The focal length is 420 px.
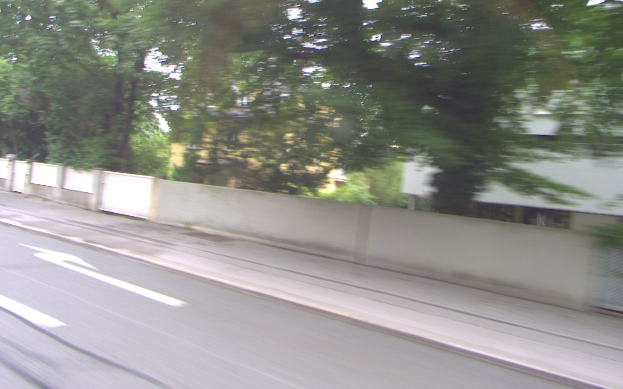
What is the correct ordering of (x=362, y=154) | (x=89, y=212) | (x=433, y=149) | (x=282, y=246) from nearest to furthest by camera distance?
(x=433, y=149) → (x=362, y=154) → (x=282, y=246) → (x=89, y=212)

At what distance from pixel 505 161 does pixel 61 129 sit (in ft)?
59.9

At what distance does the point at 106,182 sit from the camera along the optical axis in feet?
53.3

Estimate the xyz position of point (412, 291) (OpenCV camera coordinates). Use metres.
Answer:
(1.91, 1.75, 7.90)

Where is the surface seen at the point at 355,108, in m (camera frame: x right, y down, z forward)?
(0.78, -1.47, 7.58)

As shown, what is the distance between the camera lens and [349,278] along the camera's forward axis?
845 cm

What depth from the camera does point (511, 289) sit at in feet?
28.3

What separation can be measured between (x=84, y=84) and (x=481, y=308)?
16693 mm

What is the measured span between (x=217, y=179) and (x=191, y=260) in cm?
572

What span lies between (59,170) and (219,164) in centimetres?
697

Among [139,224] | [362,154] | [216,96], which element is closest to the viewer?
[362,154]

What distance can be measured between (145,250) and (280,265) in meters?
3.05

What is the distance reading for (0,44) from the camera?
13336mm

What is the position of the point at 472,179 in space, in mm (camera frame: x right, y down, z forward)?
(4091, -356, 10747)

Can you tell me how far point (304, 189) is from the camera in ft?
62.2

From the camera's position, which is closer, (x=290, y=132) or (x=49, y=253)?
(x=49, y=253)

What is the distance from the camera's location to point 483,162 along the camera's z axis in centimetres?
1002

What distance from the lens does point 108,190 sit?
16147 millimetres

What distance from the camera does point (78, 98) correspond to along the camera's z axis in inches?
691

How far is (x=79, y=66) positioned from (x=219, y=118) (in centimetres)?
568

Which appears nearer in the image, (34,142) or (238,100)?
(238,100)

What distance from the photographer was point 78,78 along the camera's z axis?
720 inches
